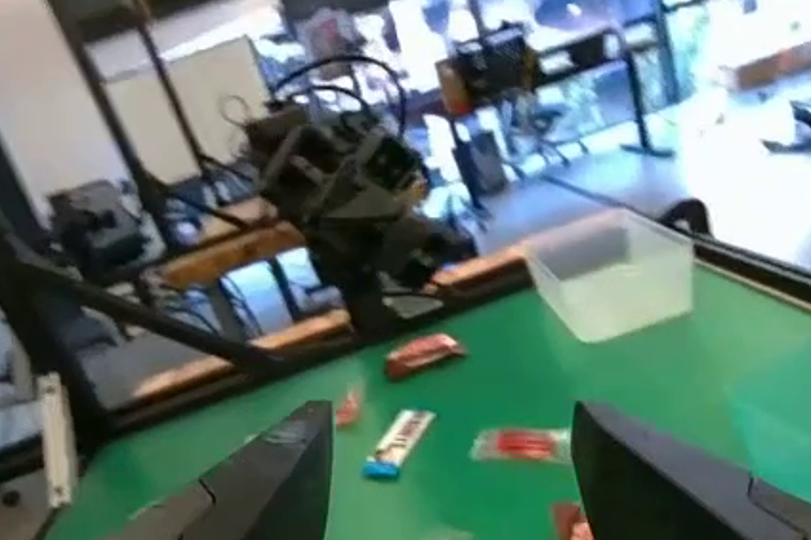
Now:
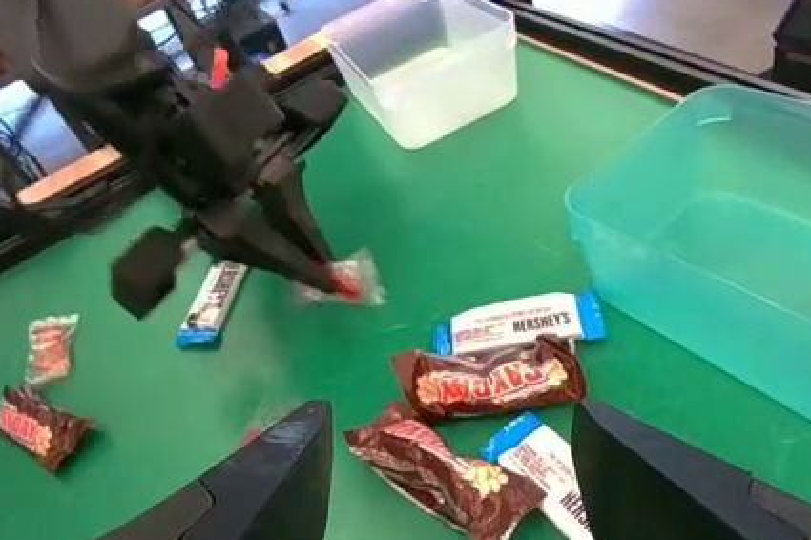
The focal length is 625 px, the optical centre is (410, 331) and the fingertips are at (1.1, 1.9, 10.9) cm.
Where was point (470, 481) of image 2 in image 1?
out of view
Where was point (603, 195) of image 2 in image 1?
[767, 392]
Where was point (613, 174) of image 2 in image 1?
[775, 374]
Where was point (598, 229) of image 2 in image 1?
[758, 416]
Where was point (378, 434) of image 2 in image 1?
out of view
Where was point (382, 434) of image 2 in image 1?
out of view
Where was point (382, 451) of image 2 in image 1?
out of view
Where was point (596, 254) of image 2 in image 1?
[755, 438]
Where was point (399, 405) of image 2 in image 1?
out of view
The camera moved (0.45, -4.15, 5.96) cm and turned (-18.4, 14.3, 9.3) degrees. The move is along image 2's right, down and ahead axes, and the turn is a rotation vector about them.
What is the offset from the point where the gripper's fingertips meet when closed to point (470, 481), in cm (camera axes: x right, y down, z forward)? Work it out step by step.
In image 1: out of view, so can't triangulate
Estimated depth ≈ 26.5 cm
Right of the camera = (x − centre x) × depth / focal length = (470 − 410) × 26.5 / 625 = 2.5 cm
Down from the camera = (y − centre y) × depth / focal length = (481 − 331) × 26.5 / 625 = 6.4 cm
From the fingertips = (right, down, depth) − fingertips = (2.5, 6.4, 26.5) − (1.1, 1.9, 10.9) = (1.4, 4.5, 15.6) cm
Between the fingers? no
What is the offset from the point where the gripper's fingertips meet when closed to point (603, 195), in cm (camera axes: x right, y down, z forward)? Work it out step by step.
In image 1: (767, 392)
Lens distortion: small
Without the rotation = (767, 392) rotated by (18.4, -14.3, -9.3) degrees = (579, 150)
Disparity in y = 150 − 195 = -45 px
Pixels from centre = 150 − 331 = -181 px
Depth = (focal length × move down − pixels from centre × move ahead) / disparity = (625 × (-4.15) − (-181) × 5.96) / (-45) = (-2593.75 − (-1078.76)) / (-45) = -1514.99 / (-45) = 33.7 cm
Right of the camera = (x − centre x) × depth / focal length = (603 − 410) × 33.7 / 625 = 10.4 cm
Down from the camera = (y − centre y) × depth / focal length = (195 − 331) × 33.7 / 625 = -7.3 cm
From the fingertips = (right, down, depth) − fingertips = (10.4, -7.3, 33.7) − (1.1, 1.9, 10.9) = (9.3, -9.2, 22.8) cm
Between the fingers? no
